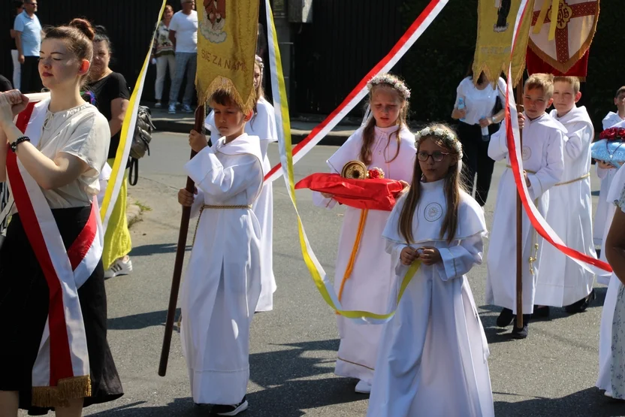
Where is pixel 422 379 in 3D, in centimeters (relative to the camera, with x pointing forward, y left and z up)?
(447, -53, -83)

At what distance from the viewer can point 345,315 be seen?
4.51 metres

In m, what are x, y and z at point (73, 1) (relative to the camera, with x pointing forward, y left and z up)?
(20.59, 5.32, 4.60)

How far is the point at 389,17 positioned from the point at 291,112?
2664mm

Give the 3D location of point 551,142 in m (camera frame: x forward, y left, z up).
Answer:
(6.43, -1.66, 0.46)

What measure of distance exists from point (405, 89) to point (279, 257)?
130 inches

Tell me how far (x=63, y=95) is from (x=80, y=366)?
1.20 meters

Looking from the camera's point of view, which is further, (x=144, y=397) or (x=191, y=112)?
(x=191, y=112)

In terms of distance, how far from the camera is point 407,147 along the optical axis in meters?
5.45

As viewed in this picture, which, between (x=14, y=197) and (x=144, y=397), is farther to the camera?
(x=144, y=397)

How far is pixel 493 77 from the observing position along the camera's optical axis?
19.4 feet

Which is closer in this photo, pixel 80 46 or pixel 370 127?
pixel 80 46

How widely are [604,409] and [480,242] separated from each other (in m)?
1.34

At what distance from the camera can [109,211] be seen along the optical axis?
183 inches

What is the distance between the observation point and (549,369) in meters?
5.73

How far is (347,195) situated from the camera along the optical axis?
527cm

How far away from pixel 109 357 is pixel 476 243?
71.9 inches

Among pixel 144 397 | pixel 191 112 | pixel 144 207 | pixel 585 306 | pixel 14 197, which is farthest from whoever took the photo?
pixel 191 112

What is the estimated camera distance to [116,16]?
20047mm

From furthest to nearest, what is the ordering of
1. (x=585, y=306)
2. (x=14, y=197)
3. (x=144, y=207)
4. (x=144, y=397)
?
(x=144, y=207) → (x=585, y=306) → (x=144, y=397) → (x=14, y=197)

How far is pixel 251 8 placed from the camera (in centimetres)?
455

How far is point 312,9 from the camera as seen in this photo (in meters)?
18.0

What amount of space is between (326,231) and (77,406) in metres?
5.35
